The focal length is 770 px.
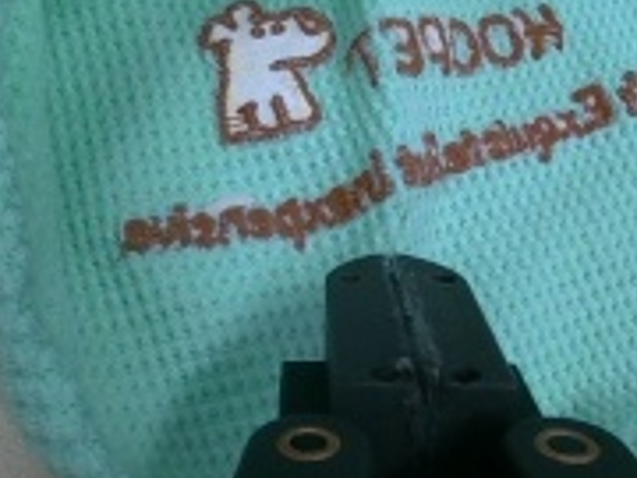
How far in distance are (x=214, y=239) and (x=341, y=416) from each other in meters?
0.032

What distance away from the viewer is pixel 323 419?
72 millimetres

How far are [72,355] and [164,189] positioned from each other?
0.076 ft

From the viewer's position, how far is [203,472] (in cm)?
8.9

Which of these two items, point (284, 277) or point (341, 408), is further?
point (284, 277)

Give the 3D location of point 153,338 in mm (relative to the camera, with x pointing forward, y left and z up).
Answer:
(92, 20, -12)

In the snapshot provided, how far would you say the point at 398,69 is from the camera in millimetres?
105

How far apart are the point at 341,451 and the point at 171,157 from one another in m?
0.047

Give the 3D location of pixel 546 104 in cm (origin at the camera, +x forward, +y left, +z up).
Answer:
(11.2, -3.3, 1.9)

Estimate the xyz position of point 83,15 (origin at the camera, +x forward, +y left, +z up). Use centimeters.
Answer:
(11.0, 3.3, 3.1)

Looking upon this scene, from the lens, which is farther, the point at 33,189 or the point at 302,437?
the point at 33,189

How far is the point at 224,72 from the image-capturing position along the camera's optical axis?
10.3 centimetres

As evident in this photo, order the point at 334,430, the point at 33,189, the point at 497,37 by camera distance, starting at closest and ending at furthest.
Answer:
the point at 334,430
the point at 33,189
the point at 497,37

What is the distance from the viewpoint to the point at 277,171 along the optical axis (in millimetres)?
100

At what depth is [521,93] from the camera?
0.111 m

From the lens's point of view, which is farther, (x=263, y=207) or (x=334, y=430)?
(x=263, y=207)

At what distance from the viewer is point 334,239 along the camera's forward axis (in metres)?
0.099

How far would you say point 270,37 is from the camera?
10.6 centimetres

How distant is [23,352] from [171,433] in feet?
0.066

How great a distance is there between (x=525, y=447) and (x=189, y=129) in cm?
5.8

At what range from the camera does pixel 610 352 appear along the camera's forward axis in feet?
0.334

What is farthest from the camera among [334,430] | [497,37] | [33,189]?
[497,37]
